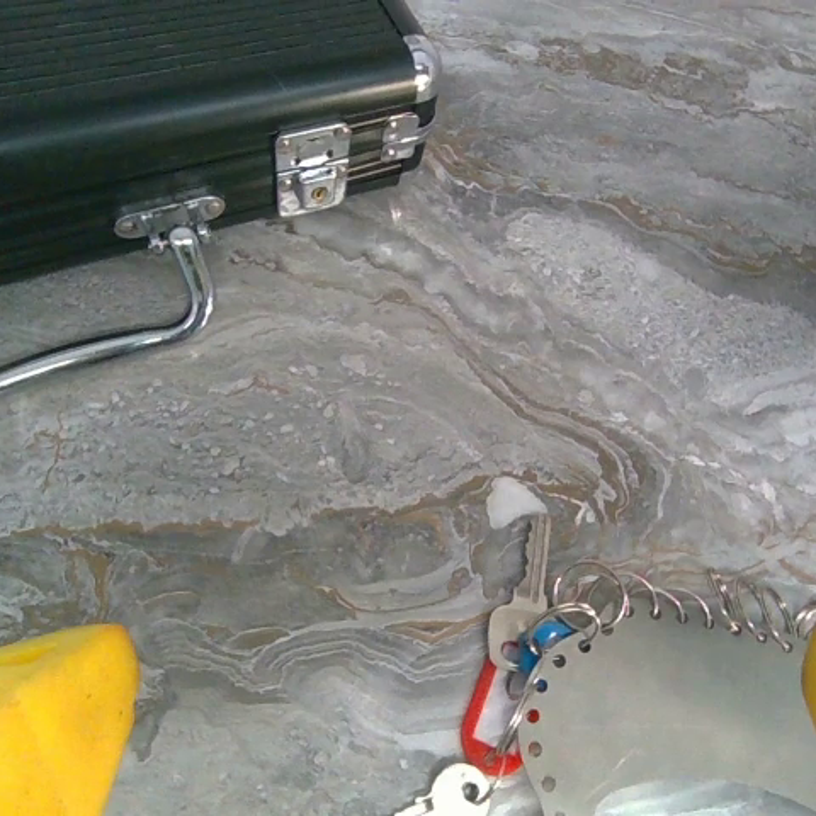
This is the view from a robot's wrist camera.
Prompt: Suppose a robot drags the silver key at 534,573 a little to the right. Relative to the image, is that toward the centre or away from the centre?
(A) away from the centre
(B) toward the centre
Response: (A)

Prompt: Which half of the photo would you search to find the blue tag at 549,640, right or left?
(A) right
(B) left
Response: (A)

Prompt: The gripper is over the metal handle at 60,356 and must go to the blue tag at 549,640. Which way across the image should it move, right or left?
(A) left
(B) right
Response: (B)

Prompt: Knock the silver key at 534,573 into the metal handle at 60,356: which way does the metal handle at 60,356 go on camera, right or left?
(A) left
(B) right
Response: (A)

